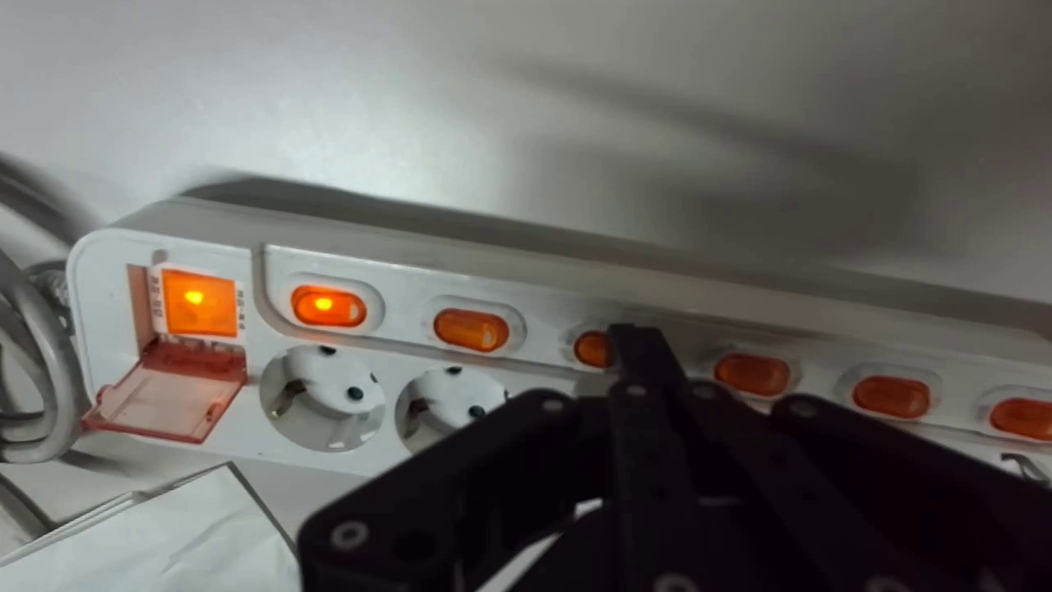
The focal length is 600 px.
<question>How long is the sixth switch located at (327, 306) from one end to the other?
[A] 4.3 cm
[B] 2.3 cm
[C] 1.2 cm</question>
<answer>B</answer>
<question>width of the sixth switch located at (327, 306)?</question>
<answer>1.3 cm</answer>
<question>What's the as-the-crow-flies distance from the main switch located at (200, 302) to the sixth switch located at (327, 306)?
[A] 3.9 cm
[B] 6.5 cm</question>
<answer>A</answer>
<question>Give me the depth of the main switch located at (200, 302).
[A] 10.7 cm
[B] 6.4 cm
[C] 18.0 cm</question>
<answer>C</answer>
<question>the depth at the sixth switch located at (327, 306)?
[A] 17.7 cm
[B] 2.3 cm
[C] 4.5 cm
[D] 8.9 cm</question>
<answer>A</answer>
